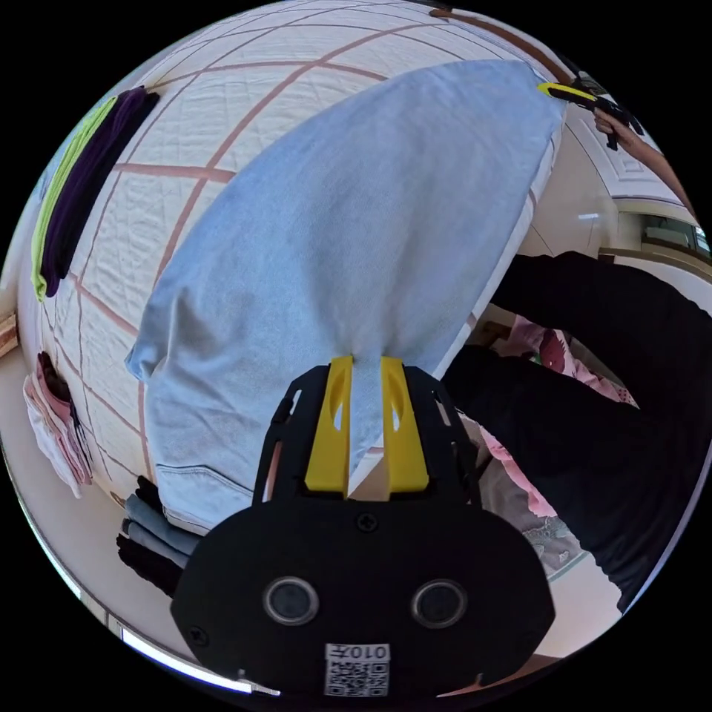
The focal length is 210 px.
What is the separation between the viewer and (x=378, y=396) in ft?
0.688

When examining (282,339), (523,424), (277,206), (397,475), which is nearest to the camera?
(397,475)

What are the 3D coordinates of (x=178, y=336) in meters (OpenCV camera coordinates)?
(-0.160, -0.024, 0.141)

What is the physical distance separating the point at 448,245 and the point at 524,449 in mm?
300

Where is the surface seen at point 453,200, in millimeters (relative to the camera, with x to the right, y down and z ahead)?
(90, -156, 150)

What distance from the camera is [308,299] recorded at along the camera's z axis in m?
0.162

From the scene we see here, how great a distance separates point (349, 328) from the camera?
18.0 cm

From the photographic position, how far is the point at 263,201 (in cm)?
11.9

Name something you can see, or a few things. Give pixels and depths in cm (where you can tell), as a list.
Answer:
- blue jeans [348,223]: 14.4 cm
- quilted bed [244,96]

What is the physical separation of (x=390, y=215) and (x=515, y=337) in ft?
1.971

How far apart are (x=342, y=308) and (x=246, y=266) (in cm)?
8.6

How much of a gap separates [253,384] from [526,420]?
371mm

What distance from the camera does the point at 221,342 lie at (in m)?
0.158

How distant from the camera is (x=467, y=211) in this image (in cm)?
15.7

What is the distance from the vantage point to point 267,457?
6.9 centimetres

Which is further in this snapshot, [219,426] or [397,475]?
[219,426]

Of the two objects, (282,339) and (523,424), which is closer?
(282,339)

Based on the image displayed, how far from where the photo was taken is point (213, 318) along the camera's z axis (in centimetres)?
14.9
